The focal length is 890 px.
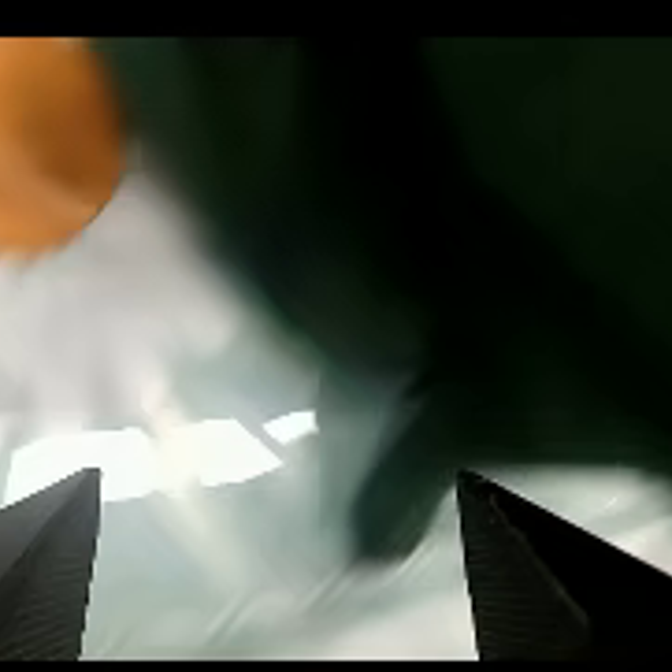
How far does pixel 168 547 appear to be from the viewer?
214mm

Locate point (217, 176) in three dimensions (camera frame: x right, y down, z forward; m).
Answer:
(-0.024, -0.033, 0.184)

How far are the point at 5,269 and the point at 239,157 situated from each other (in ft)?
0.17

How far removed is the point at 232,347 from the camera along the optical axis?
20.4 cm

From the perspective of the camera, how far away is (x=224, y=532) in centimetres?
22.5

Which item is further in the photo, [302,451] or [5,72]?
[302,451]

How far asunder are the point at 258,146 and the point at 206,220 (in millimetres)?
19

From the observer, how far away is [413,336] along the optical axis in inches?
9.59

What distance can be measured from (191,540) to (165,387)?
4.5 cm

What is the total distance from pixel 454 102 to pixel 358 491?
0.360 feet

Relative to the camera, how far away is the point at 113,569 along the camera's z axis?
0.673 ft

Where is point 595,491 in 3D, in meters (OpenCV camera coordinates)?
(0.099, 0.060, 0.344)

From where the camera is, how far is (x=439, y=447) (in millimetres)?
271

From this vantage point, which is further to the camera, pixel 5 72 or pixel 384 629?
pixel 384 629

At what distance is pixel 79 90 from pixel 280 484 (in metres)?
0.12

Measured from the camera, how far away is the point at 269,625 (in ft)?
0.83

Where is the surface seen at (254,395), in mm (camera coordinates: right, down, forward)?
(-20, 14, 214)

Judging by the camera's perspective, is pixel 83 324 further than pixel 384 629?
No

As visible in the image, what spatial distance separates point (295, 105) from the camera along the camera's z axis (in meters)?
0.19

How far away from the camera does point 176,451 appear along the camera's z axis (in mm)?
205

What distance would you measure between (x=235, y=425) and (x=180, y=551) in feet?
0.12
